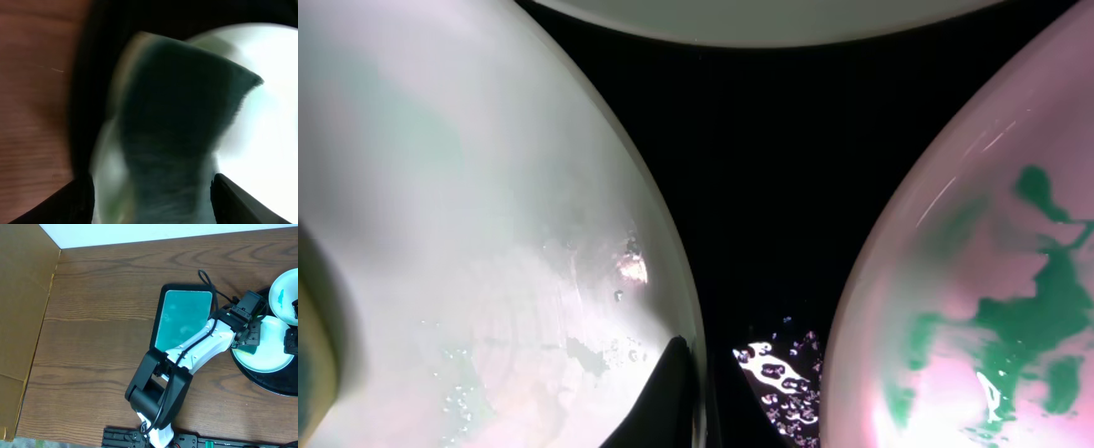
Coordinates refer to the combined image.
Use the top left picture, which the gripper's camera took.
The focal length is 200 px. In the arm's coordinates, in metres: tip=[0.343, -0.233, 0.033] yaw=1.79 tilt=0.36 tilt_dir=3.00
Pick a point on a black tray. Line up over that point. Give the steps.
Black tray: at (92, 68)
Going straight down, the gripper lands at: (144, 157)
Offset right in the image: about -0.032 m
Offset up in the image: about 0.056 m
Image right, in the arm's axes = (cos(yaw), sin(yaw)) = (cos(1.79), sin(1.79)) = (-0.217, 0.976)
Image up, in the arm's axes = (-sin(yaw), cos(yaw)) = (-0.976, -0.217)
Move = offset right * image right + offset up * image up = -0.032 * (-0.217, 0.976) + 0.056 * (-0.976, -0.217) = (-0.048, -0.043) m
Goal = tip + move = (0.343, -0.233) + (-0.048, -0.043) = (0.295, -0.276) m
Distance to move = sqrt((-0.048)^2 + (-0.043)^2) = 0.064 m
Lined up to begin with (within 0.02 m)? 0.064 >= 0.02, so no
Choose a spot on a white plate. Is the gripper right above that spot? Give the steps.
White plate: at (291, 124)
Going straight down, the gripper lands at: (144, 157)
Offset right in the image: about 0.100 m
Offset up in the image: about 0.022 m
Image right, in the arm's axes = (cos(yaw), sin(yaw)) = (cos(1.79), sin(1.79)) = (-0.217, 0.976)
Image up, in the arm's axes = (-sin(yaw), cos(yaw)) = (-0.976, -0.217)
Move = offset right * image right + offset up * image up = 0.100 * (-0.217, 0.976) + 0.022 * (-0.976, -0.217) = (-0.043, 0.093) m
Goal = tip + move = (0.343, -0.233) + (-0.043, 0.093) = (0.300, -0.140) m
Distance to move = sqrt((-0.043)^2 + 0.093^2) = 0.102 m
Lined up (within 0.02 m)? 0.102 >= 0.02, so no
